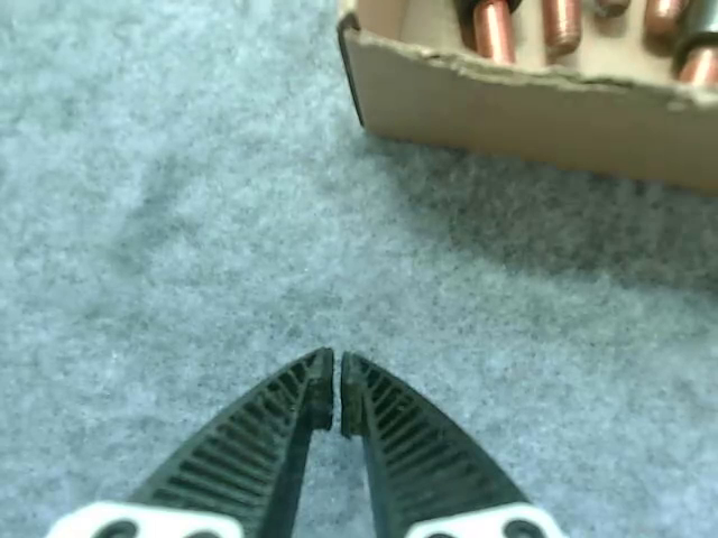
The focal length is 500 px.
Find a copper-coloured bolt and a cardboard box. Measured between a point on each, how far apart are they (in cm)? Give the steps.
Copper-coloured bolt: pixel (491, 27), depth ~ 13.8 cm
Cardboard box: pixel (609, 112), depth ~ 10.3 cm
Offset in the image plane ~ 3.7 cm
Depth offset = 13.8 - 10.3 = 3.5 cm
Straight-line distance = sqrt(offset in the image plane**2 + depth offset**2) = sqrt(3.7**2 + 3.5**2) = 5.1 cm
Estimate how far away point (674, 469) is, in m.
0.130
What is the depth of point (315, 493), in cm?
13.4
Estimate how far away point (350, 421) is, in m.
0.113
